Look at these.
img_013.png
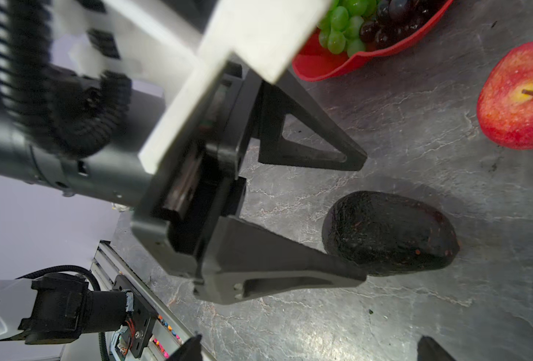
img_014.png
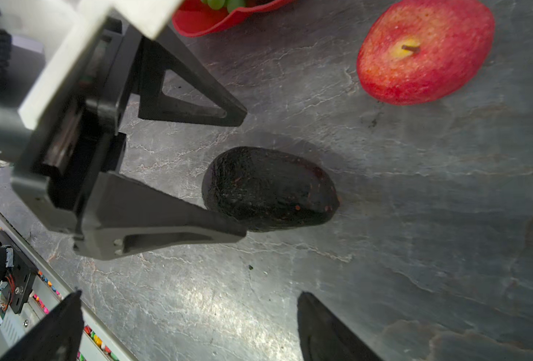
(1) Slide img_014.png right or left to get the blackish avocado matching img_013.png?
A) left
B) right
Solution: B
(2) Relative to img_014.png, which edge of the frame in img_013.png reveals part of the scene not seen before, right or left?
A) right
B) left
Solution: B
